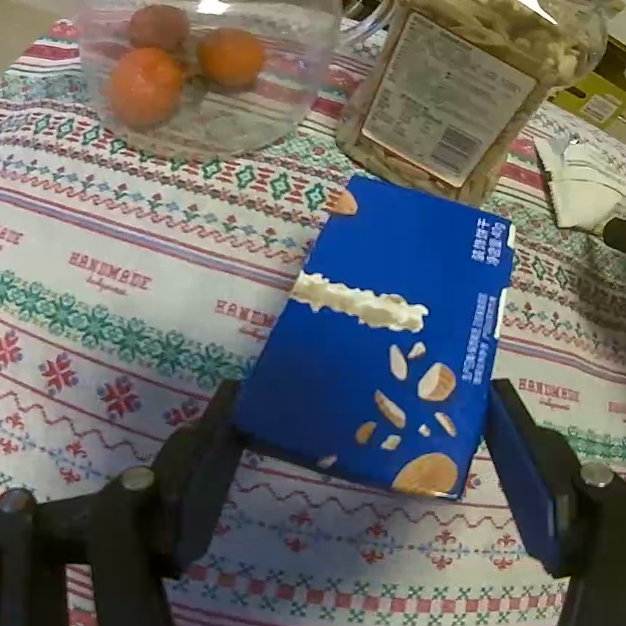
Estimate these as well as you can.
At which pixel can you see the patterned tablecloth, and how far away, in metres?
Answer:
column 55, row 292, 0.16 meters
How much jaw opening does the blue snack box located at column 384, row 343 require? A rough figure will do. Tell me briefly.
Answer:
The width of the blue snack box located at column 384, row 343 is 0.06 meters.
